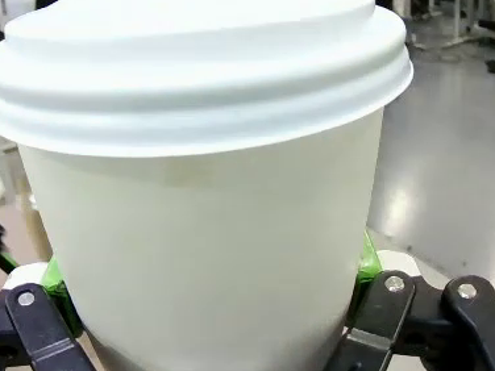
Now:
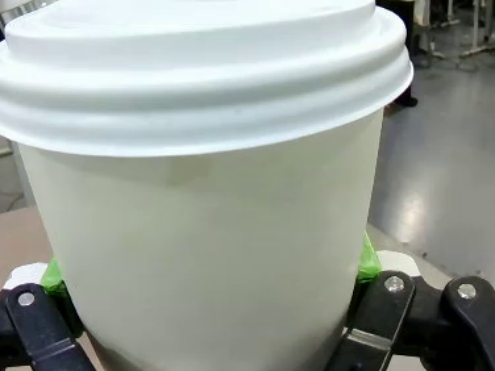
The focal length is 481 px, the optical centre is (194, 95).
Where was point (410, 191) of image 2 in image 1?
[393, 182]
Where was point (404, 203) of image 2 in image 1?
[387, 195]
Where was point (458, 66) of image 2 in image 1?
[441, 57]
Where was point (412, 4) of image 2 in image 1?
out of view
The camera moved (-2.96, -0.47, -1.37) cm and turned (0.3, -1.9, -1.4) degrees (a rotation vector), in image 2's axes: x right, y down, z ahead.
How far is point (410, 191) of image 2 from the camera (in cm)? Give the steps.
In image 1: (393, 182)
Lens distortion: too large to triangulate
Depth: about 234.0 cm
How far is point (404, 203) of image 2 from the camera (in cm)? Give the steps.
In image 1: (387, 195)
Lens distortion: too large to triangulate
Depth: about 225.3 cm
